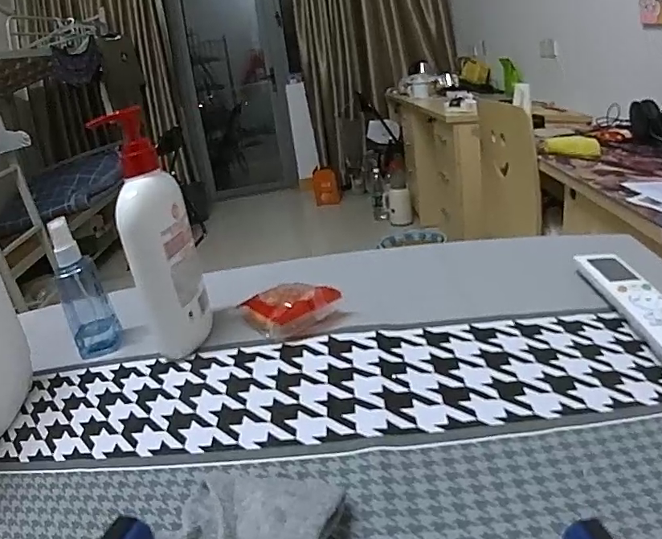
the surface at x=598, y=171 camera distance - 79.2 cm
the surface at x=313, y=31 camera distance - 338.0 cm
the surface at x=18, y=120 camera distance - 329.2 cm
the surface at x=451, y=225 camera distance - 195.4 cm
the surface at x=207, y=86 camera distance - 368.4 cm
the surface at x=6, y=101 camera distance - 314.1 cm
